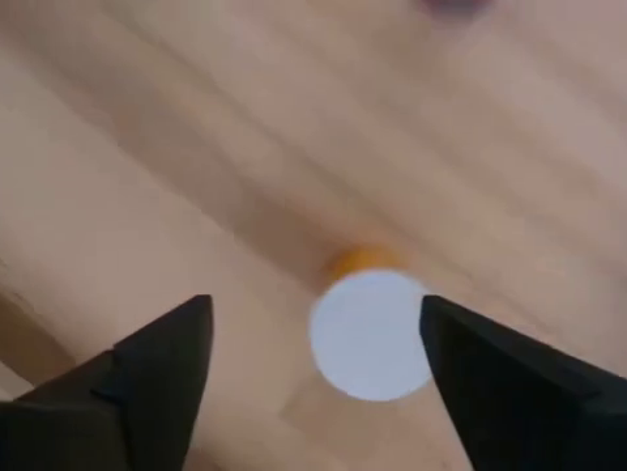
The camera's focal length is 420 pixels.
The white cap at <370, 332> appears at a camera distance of 0.144 m.
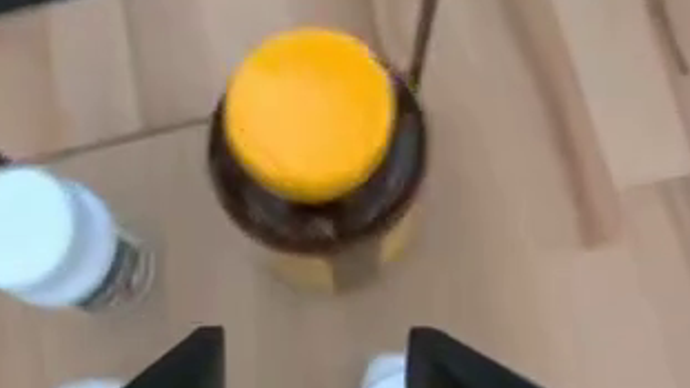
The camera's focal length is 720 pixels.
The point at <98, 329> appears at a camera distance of 0.358 m.
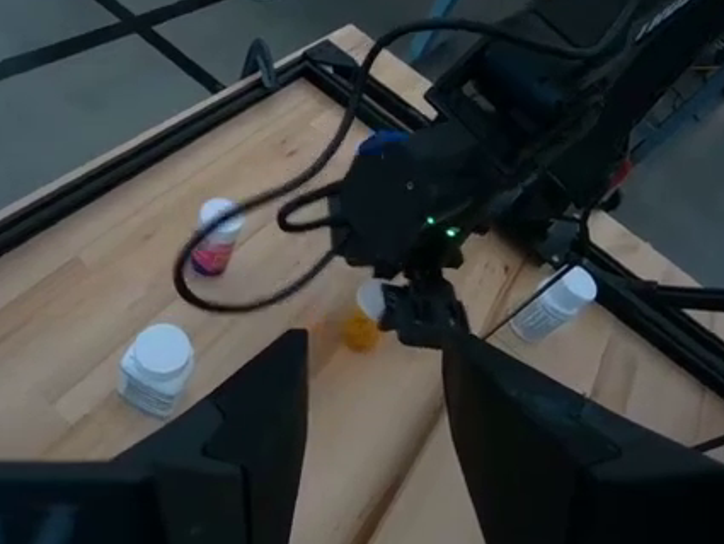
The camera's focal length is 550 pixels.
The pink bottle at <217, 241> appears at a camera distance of 0.484 m.
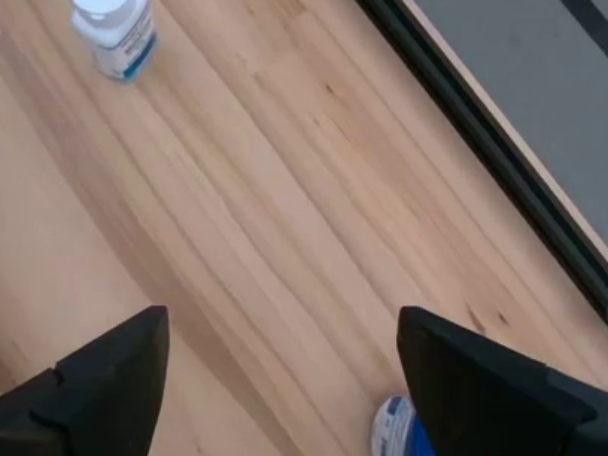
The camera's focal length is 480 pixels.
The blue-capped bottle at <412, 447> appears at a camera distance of 0.291 m.
